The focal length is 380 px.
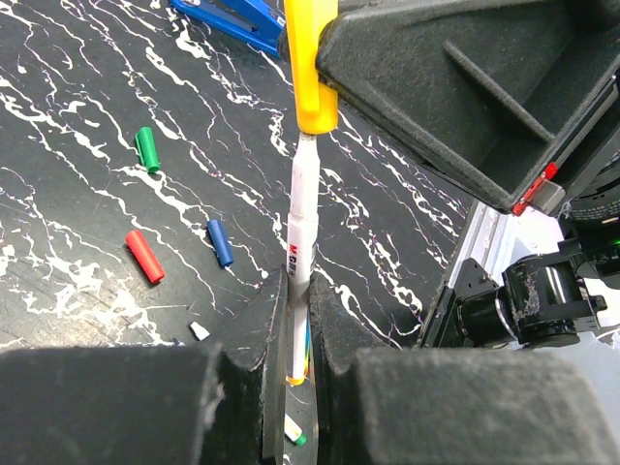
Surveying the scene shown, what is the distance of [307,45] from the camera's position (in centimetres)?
8.5

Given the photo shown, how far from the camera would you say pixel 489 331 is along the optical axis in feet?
1.393

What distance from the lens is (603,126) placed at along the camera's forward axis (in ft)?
0.399

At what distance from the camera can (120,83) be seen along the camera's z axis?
1.171ft

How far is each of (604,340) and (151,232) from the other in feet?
2.441

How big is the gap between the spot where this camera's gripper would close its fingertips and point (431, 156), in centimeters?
7.0

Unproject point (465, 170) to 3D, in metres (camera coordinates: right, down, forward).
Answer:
(0.047, -0.019, 0.110)

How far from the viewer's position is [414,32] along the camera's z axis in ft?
0.295

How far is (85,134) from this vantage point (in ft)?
1.043

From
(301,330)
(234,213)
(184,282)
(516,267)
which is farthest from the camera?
(516,267)

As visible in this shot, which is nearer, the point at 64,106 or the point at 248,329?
the point at 248,329

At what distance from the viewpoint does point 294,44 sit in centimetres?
8.6

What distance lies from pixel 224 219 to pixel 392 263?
209 millimetres

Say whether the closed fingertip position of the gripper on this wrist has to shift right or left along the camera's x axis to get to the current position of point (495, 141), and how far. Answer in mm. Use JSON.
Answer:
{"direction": "right", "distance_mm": 64}

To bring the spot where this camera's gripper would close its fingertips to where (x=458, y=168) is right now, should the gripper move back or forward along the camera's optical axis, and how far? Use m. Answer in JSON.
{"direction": "back", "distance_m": 0.040}

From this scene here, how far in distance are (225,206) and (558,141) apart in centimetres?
28.9

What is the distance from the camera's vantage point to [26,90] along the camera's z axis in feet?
1.007

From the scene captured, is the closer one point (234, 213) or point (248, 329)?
point (248, 329)

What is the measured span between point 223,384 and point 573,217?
0.228 meters

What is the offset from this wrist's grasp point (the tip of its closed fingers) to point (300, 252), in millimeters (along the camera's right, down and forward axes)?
(1, -13, -21)

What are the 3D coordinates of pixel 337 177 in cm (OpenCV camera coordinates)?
(4.2, -6.9, 46.2)

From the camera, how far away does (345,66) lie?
0.281 ft

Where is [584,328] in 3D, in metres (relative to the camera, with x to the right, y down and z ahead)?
(0.268, 0.089, 0.357)

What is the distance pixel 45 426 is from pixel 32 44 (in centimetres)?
40.9

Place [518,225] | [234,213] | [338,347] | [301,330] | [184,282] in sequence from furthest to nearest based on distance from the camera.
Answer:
1. [518,225]
2. [234,213]
3. [184,282]
4. [301,330]
5. [338,347]

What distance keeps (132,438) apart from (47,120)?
355mm
